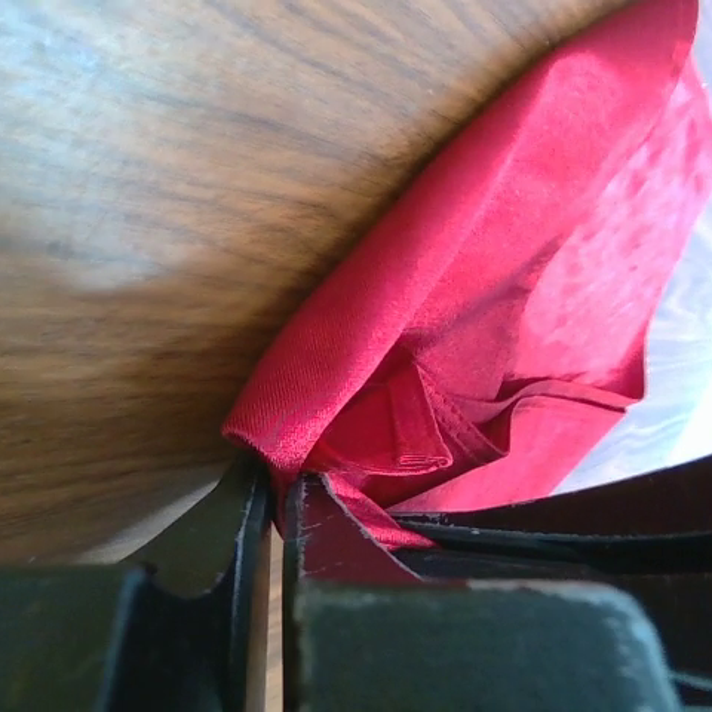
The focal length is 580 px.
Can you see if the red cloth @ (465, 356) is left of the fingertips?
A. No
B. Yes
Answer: A
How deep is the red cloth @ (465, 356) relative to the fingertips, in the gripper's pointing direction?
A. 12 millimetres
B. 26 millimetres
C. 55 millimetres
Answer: C
